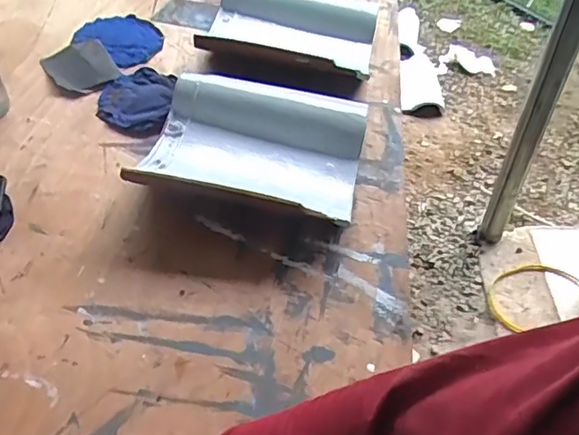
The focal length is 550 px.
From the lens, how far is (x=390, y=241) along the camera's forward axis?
0.789m

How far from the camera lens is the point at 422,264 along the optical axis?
5.678ft

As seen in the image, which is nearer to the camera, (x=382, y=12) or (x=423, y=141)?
(x=382, y=12)

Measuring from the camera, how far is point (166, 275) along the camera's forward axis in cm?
72.1

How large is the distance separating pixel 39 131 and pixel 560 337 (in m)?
0.828

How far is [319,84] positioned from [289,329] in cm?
50.2

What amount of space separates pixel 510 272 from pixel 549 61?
623 mm

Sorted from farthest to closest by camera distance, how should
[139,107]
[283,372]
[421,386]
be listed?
1. [139,107]
2. [283,372]
3. [421,386]

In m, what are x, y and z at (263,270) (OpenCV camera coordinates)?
(-0.036, 0.072, 0.741)

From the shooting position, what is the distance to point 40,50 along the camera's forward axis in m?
1.036

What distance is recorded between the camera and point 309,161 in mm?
865

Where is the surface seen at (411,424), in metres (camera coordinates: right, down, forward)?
(0.071, 0.121, 0.325)

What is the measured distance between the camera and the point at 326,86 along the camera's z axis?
3.291 ft

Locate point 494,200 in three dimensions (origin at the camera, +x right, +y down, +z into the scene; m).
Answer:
(0.642, -0.053, 1.740)

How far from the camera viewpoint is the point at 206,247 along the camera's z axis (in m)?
0.757

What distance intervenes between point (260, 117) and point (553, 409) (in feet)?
2.326

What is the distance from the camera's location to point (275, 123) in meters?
0.894

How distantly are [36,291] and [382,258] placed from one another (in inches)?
18.28

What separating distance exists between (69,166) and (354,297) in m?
0.483

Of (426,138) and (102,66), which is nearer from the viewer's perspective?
(102,66)

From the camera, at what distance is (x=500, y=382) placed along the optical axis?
29.8 centimetres

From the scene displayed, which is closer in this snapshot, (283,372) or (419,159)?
(283,372)

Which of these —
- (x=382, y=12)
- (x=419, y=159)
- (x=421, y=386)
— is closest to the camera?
(x=421, y=386)
